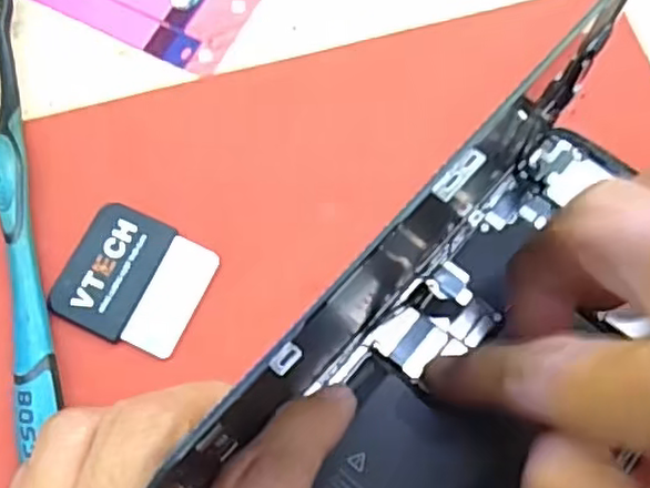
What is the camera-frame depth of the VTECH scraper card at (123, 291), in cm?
22.6
